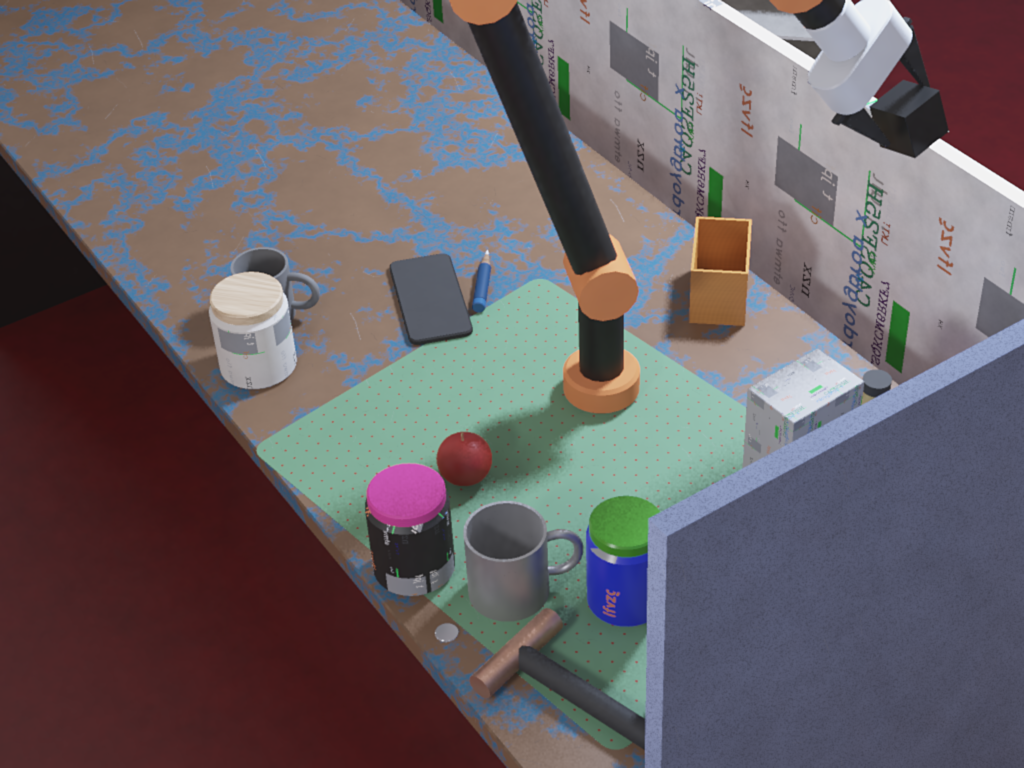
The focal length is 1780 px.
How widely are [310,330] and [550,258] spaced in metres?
0.317

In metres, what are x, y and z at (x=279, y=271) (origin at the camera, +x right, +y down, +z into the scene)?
(-0.282, -0.136, 2.160)

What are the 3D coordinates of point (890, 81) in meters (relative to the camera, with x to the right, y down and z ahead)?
(0.782, -0.625, 3.680)

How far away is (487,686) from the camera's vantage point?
1.700 meters

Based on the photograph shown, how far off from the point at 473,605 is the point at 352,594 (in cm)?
90.8

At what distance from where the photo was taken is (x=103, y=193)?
2375 millimetres

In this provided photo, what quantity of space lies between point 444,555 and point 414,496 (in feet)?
0.252

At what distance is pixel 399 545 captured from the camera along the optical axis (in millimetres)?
1762

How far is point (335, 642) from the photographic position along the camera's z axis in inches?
102.90

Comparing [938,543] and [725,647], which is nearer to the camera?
[725,647]

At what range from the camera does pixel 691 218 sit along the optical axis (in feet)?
8.078

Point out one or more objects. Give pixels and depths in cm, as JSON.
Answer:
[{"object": "hammer", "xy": [554, 677], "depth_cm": 170.2}]

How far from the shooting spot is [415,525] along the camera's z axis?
1.749m

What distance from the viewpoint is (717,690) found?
52.23 inches

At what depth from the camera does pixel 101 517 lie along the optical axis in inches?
111.26

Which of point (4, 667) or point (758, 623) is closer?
point (758, 623)

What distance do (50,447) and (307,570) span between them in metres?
0.538

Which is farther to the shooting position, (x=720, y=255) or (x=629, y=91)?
(x=629, y=91)
